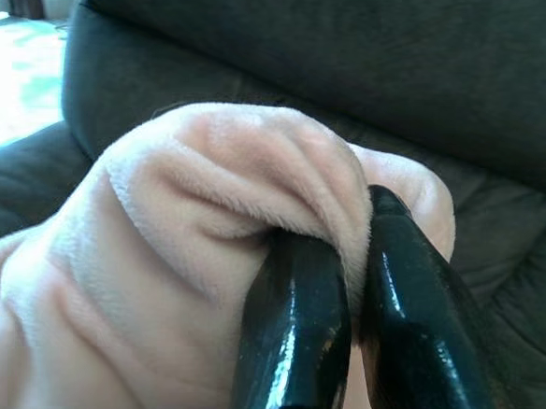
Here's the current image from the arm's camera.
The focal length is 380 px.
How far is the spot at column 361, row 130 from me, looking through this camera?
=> I'd say 44.4 cm.
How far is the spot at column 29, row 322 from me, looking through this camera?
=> I'd say 8.6 cm.
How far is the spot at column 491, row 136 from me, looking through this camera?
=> I'd say 40.1 cm.
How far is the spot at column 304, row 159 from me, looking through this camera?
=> I'd say 7.0 cm.
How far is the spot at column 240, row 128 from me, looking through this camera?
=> I'd say 7.3 cm.
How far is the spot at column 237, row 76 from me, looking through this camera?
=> I'd say 46.0 cm.
